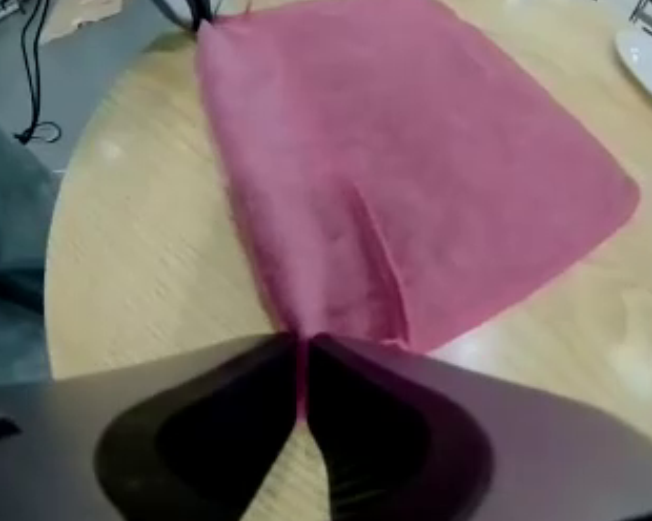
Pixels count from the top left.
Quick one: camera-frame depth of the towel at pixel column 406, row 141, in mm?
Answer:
156 mm
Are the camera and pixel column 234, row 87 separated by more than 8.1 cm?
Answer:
yep
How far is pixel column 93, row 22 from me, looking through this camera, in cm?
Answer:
138 cm
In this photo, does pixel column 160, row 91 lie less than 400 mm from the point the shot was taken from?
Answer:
yep
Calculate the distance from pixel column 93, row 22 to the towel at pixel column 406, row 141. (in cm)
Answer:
247 cm
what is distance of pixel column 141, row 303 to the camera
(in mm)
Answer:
130 mm
